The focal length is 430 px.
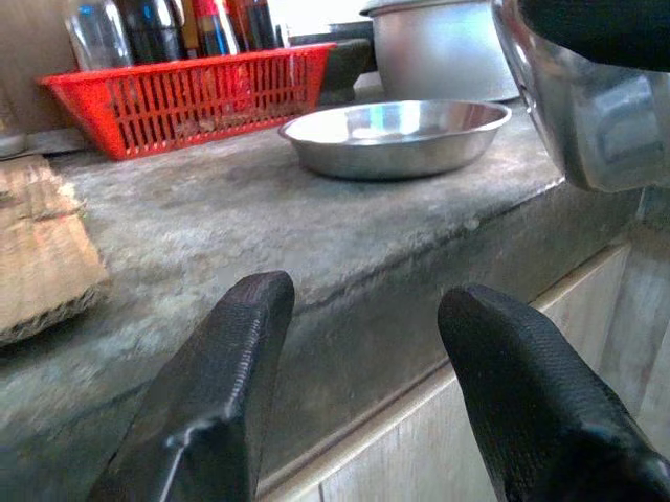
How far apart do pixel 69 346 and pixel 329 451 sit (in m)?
0.122

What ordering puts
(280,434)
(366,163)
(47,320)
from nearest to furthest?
(47,320) < (280,434) < (366,163)

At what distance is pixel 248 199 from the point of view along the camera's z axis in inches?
11.04

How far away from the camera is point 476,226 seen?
0.706ft

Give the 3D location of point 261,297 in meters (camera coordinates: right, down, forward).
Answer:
(-0.015, 0.009, 0.082)

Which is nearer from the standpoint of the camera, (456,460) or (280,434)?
(280,434)

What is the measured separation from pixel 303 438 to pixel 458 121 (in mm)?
279

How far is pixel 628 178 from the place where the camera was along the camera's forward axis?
0.168 m

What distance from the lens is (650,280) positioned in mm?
372

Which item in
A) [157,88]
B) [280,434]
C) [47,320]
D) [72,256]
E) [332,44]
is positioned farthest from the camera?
[332,44]

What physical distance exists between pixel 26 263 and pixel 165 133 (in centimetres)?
27.5

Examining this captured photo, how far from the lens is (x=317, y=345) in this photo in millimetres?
171

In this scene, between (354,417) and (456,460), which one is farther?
(456,460)

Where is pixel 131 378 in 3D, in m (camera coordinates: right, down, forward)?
(-0.066, 0.041, 0.135)

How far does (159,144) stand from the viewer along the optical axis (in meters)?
0.446

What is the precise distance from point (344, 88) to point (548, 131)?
21.25 inches

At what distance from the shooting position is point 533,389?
0.062 meters

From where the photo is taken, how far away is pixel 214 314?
0.078m

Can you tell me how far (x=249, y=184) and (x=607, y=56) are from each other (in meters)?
0.236

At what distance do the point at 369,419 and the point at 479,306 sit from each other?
15.1 centimetres

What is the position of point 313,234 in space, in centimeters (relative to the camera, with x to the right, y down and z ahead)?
(-1.3, -0.7, 21.7)

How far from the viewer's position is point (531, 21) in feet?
0.479

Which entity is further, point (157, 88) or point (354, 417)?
point (157, 88)
